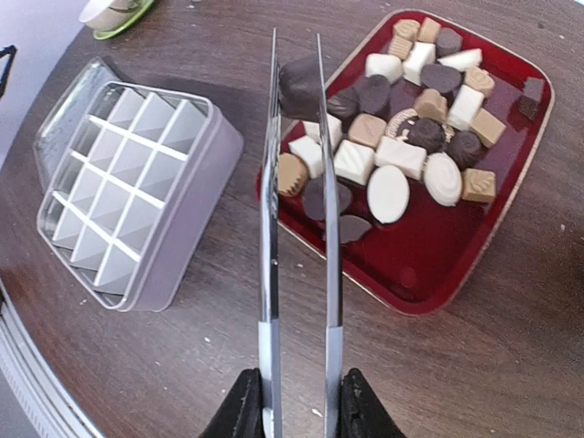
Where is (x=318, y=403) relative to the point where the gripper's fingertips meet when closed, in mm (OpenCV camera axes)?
(14, 83, 106)

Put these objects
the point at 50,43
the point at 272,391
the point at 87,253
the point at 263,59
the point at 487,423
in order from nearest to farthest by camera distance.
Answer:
the point at 272,391 < the point at 487,423 < the point at 87,253 < the point at 263,59 < the point at 50,43

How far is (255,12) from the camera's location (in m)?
0.319

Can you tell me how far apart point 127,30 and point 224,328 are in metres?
0.492

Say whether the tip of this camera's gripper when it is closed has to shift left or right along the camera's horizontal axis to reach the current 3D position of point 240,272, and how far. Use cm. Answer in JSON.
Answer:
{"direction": "left", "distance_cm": 4.6}

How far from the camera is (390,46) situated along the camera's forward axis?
0.245 metres

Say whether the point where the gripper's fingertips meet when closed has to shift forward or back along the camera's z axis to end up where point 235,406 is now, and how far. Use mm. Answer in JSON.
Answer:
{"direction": "back", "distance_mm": 24}

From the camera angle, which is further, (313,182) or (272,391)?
(313,182)

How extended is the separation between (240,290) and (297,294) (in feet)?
0.153

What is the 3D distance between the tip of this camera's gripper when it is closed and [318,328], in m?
0.124

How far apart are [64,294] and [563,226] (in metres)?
0.508

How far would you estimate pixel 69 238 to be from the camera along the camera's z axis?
0.261m

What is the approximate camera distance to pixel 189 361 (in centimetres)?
23.2

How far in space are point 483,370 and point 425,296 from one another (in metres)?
0.073

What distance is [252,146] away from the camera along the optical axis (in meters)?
0.266

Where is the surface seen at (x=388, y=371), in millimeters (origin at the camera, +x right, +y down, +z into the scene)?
(64, 109, 191)

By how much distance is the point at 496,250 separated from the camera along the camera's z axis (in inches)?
7.50

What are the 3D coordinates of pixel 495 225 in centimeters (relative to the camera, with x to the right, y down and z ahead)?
(13.2, 0.6, 17.6)

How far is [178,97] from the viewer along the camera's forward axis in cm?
24.1

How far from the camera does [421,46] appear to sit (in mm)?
222

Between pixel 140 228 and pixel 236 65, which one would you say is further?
pixel 236 65

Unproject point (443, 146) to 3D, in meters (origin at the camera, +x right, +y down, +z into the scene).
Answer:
(0.111, -0.053, 0.212)

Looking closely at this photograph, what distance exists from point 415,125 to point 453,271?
109mm

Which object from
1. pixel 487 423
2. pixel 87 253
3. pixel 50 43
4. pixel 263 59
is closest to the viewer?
pixel 487 423

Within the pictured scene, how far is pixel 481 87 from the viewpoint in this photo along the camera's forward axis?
20.3cm

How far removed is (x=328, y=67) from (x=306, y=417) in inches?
11.75

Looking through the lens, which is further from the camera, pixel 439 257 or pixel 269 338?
pixel 439 257
